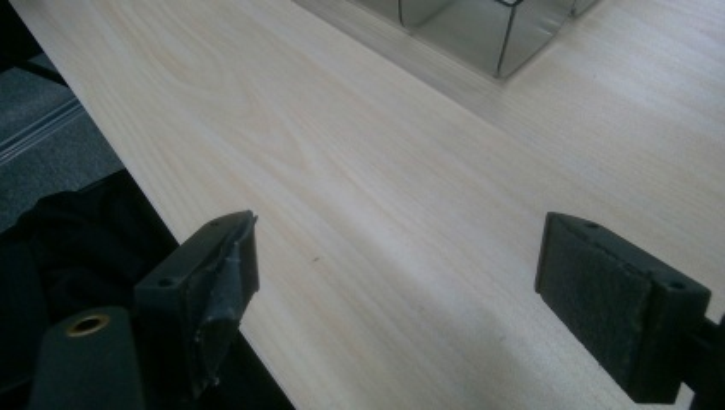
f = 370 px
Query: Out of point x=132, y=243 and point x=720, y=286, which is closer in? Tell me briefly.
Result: Point x=720, y=286 is closer to the camera.
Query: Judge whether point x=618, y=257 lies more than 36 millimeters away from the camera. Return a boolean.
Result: True
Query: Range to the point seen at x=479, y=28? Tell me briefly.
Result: The camera is 159 millimeters from the point seen at x=479, y=28.
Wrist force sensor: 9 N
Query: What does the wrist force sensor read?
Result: 9 N
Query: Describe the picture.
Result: Two dark gripper fingers are held over a pale wood-grain table, with a clear container at the top and dark fabric and grey flooring at the left.
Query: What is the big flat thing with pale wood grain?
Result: It is a light wooden tabletop.
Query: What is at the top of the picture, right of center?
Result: A clear, see-through container
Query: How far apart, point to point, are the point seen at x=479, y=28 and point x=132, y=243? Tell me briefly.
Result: Around 269 millimeters.
